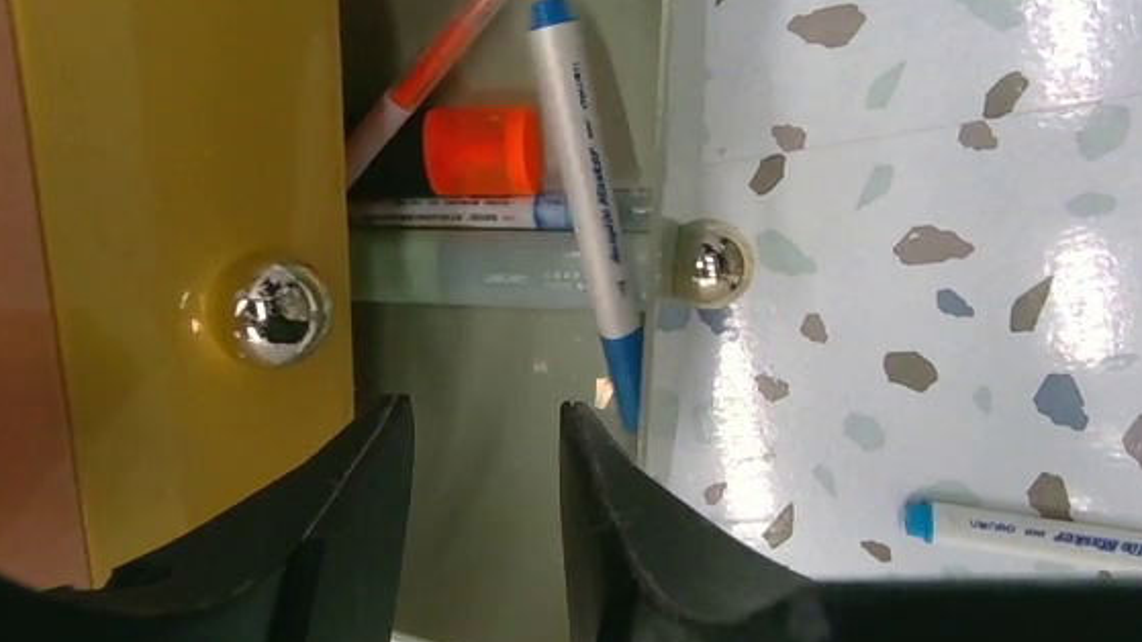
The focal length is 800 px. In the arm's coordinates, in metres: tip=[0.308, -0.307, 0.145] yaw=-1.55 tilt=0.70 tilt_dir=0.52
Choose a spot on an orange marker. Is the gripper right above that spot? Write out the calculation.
Orange marker: at (399, 103)
Where the gripper would land: (612, 300)
Gap right in the picture ≈ -0.062 m
Gap up in the picture ≈ 0.055 m
Picture right, in the arm's axes = (cos(yaw), sin(yaw)) = (cos(-1.55), sin(-1.55)) = (0.021, -1.000)
Picture up, in the arm's axes = (-sin(yaw), cos(yaw)) = (1.000, 0.021)
Move = gap right * picture right + gap up * picture up = -0.062 * (0.021, -1.000) + 0.055 * (1.000, 0.021) = (0.054, 0.063) m
Goal = tip + move = (0.308, -0.307) + (0.054, 0.063) = (0.362, -0.244) m
Length of the move = sqrt(0.054^2 + 0.063^2) = 0.083 m
Lined up (within 0.02 m)? 0.083 >= 0.02, so no
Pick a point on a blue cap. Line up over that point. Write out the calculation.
Blue cap: at (548, 11)
Where the gripper would land: (612, 300)
Gap right in the picture ≈ -0.018 m
Gap up in the picture ≈ 0.079 m
Picture right, in the arm's axes = (cos(yaw), sin(yaw)) = (cos(-1.55), sin(-1.55)) = (0.021, -1.000)
Picture up, in the arm's axes = (-sin(yaw), cos(yaw)) = (1.000, 0.021)
Move = gap right * picture right + gap up * picture up = -0.018 * (0.021, -1.000) + 0.079 * (1.000, 0.021) = (0.079, 0.020) m
Goal = tip + move = (0.308, -0.307) + (0.079, 0.020) = (0.387, -0.287) m
Length of the move = sqrt(0.079^2 + 0.020^2) = 0.081 m
Already lined up (within 0.02 m)? 0.081 >= 0.02, so no
